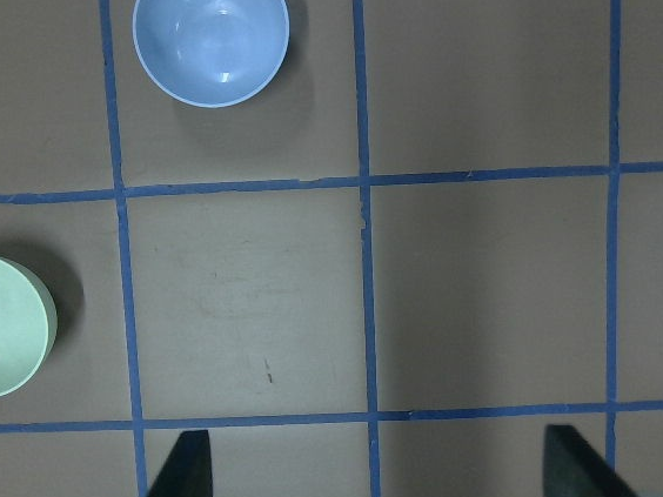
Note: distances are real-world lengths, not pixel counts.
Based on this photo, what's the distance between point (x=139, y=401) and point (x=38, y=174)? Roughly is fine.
Close to 249mm.

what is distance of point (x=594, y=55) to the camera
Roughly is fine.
Point (x=594, y=55) sits about 514mm away.

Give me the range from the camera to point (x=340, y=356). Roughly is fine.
I'd estimate 552mm.

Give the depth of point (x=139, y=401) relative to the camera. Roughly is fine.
561mm.

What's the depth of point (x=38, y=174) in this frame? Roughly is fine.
Around 538mm.

